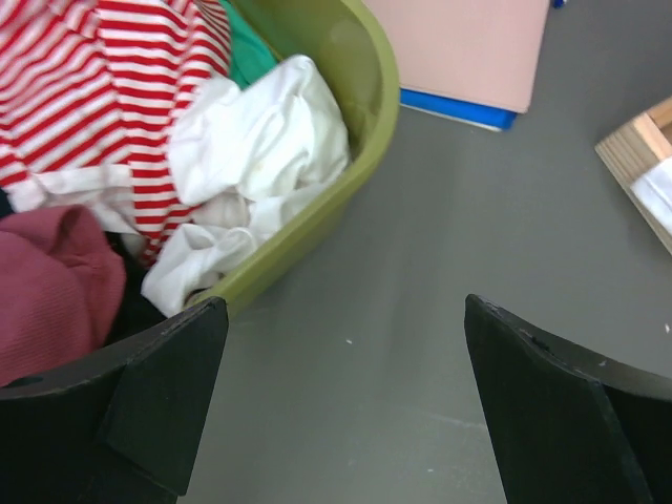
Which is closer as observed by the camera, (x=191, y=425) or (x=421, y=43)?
(x=191, y=425)

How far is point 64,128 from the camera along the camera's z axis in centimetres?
21.5

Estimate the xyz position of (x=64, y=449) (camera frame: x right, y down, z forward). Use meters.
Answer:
(-0.044, 0.032, 0.065)

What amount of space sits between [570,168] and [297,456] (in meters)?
0.351

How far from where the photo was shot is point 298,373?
33.7 centimetres

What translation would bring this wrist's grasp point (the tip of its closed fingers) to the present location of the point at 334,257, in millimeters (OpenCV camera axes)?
(-7, -15, 208)

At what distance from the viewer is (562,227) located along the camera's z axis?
36.9 centimetres

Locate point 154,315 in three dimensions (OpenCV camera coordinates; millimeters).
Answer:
(-98, 33, 215)

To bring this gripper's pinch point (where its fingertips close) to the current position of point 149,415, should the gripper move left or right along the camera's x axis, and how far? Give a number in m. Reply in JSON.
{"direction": "left", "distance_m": 0.044}

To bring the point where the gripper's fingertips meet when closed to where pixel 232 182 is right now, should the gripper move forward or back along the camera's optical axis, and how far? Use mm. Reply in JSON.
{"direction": "forward", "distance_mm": 80}

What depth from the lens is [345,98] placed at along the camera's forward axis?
0.270 metres

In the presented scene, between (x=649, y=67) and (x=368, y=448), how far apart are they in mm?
452

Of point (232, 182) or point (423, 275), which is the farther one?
point (423, 275)

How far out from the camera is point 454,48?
387 millimetres

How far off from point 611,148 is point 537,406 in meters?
0.364

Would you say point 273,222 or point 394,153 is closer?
point 273,222

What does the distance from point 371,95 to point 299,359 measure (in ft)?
0.703

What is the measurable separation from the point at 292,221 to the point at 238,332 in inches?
7.12

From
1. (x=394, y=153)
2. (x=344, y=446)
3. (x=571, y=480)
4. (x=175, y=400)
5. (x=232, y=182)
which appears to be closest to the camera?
(x=571, y=480)

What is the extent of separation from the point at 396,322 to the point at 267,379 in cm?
11.7

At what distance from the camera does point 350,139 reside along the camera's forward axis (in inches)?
10.86

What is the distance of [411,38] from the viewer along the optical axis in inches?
15.26

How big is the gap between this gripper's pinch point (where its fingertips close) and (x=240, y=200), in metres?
0.123

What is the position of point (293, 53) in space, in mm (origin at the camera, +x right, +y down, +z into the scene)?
(-35, -147, 300)

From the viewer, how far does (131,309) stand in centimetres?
21.2

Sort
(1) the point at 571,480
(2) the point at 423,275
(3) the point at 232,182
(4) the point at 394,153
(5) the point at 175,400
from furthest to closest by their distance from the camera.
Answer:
1. (4) the point at 394,153
2. (2) the point at 423,275
3. (3) the point at 232,182
4. (5) the point at 175,400
5. (1) the point at 571,480

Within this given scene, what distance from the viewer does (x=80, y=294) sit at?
0.187 meters
